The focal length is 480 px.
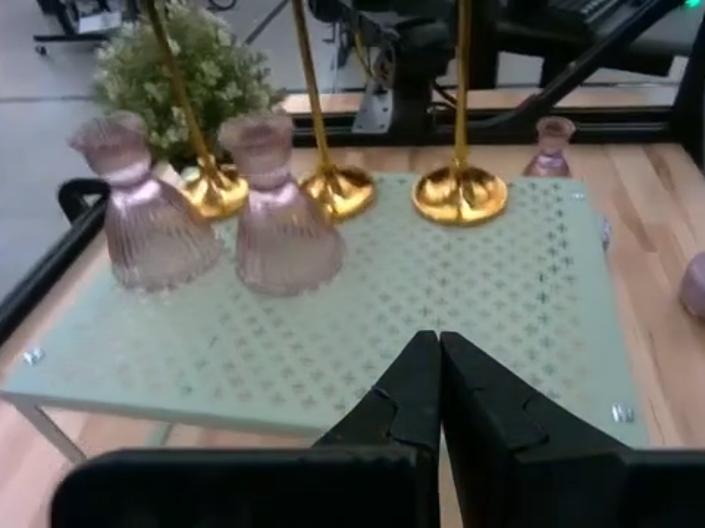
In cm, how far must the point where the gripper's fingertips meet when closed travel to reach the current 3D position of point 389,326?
14.8

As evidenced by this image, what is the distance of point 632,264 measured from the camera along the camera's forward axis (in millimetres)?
446

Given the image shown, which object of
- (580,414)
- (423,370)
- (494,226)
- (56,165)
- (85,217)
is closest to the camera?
(423,370)

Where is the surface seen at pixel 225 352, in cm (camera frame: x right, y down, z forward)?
(-6.6, 4.7, 25.6)

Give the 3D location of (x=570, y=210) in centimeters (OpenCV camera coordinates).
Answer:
(14.7, -3.6, 30.7)

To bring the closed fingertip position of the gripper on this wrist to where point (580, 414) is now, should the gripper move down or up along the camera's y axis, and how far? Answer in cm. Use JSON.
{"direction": "down", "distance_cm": 4.7}

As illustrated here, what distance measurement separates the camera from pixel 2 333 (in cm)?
47.9

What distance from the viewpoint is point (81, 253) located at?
569 millimetres

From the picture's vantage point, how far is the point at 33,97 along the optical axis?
349.0 centimetres

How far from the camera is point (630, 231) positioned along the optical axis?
18.90 inches

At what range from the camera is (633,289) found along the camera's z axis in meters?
0.42

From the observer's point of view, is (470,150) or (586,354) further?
(470,150)

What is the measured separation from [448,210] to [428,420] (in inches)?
10.28

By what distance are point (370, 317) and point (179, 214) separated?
13.4 centimetres

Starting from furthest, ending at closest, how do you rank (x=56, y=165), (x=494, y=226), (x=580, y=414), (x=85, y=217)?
(x=56, y=165)
(x=85, y=217)
(x=494, y=226)
(x=580, y=414)

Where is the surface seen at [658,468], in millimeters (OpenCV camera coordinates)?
(23, 15, 33)

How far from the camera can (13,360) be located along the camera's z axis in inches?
18.06

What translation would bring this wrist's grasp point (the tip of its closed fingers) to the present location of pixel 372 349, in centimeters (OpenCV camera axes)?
(-1.0, 2.4, 13.7)

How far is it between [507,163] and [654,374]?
1.084ft

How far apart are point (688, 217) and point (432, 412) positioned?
1.810 feet

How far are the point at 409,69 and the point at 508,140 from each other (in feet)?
0.55

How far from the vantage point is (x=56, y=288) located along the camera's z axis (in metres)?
0.53

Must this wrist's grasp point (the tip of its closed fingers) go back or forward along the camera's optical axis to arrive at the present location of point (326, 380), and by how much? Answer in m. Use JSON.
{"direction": "forward", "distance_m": 0.126}

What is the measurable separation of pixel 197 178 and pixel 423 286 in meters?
0.19

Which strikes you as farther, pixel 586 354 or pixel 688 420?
pixel 688 420

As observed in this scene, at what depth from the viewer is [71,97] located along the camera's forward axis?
3.43m

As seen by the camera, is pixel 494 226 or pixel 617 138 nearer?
pixel 494 226
